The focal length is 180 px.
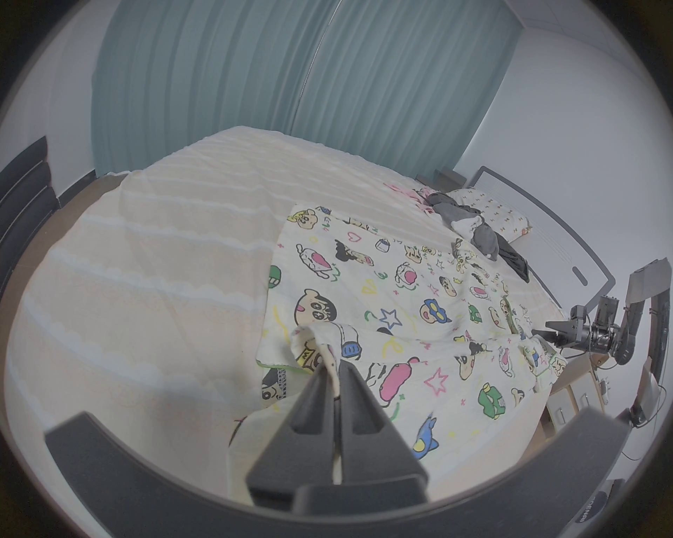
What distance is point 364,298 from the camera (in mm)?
199

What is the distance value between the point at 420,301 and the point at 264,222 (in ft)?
0.789

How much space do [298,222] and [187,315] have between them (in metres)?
0.188

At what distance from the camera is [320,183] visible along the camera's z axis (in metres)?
0.431

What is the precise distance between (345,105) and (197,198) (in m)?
1.361

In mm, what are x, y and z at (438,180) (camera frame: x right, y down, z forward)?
(1092, -932, 1648)

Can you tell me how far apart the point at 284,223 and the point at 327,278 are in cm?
11.0

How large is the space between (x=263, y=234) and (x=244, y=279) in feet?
0.251

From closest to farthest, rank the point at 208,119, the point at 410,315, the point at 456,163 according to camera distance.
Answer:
the point at 410,315, the point at 208,119, the point at 456,163

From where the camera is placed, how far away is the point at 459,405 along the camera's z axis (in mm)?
118

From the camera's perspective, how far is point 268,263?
0.190 m

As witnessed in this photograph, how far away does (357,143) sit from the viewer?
4.161 feet

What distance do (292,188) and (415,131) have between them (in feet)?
5.218

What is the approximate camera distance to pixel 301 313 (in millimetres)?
154

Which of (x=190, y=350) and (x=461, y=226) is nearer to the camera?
(x=190, y=350)

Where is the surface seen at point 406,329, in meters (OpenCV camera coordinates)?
(0.080, 0.068, 0.190)

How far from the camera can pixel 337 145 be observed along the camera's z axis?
48.85 inches

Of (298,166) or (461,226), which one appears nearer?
(298,166)

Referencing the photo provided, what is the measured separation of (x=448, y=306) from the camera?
0.826 ft

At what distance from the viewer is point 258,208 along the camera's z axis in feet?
0.846

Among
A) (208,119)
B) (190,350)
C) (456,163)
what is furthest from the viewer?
(456,163)

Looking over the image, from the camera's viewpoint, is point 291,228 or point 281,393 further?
point 291,228

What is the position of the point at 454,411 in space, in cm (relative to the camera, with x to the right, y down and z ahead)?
(10.4, 12.4, 11.5)
